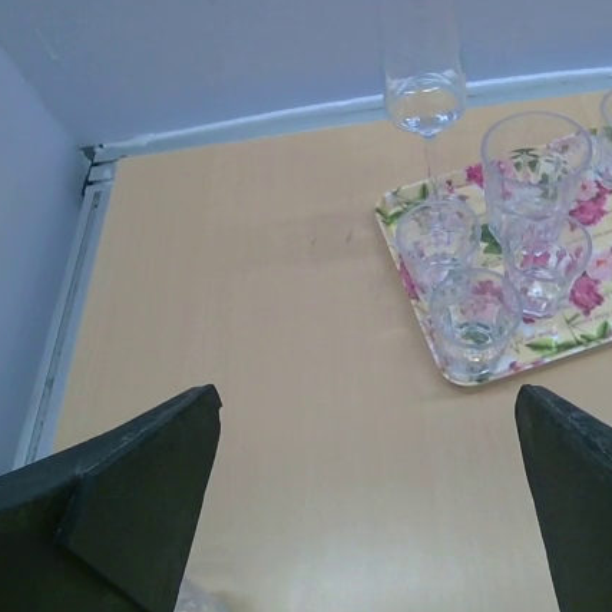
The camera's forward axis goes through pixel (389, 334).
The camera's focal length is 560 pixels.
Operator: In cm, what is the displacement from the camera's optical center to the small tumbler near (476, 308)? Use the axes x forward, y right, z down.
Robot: (46.5, 7.2, -2.1)
